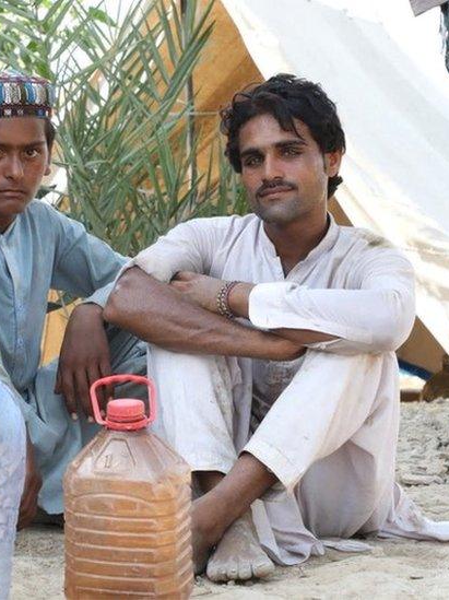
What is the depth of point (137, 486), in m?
2.150
